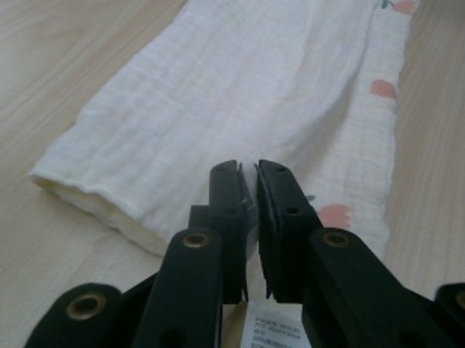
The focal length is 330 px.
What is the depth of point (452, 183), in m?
0.168
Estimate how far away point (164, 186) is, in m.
0.129
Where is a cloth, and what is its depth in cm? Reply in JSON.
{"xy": [262, 80], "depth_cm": 18.2}
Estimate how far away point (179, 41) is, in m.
0.189
